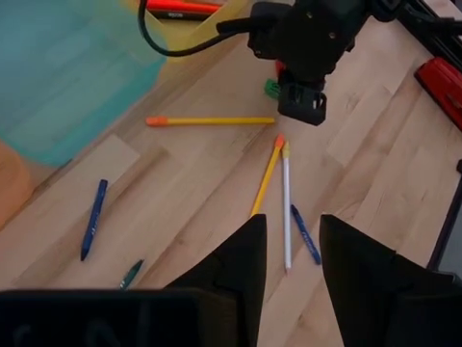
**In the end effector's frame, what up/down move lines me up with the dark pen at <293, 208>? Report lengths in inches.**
down 5.2 inches

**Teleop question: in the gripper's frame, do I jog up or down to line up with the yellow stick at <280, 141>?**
down

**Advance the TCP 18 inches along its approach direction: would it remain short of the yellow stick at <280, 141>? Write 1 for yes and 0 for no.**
0

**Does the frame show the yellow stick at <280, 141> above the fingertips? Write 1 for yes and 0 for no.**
1

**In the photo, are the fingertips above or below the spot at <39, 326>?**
above

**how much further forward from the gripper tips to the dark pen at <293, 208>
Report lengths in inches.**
about 11.4 inches

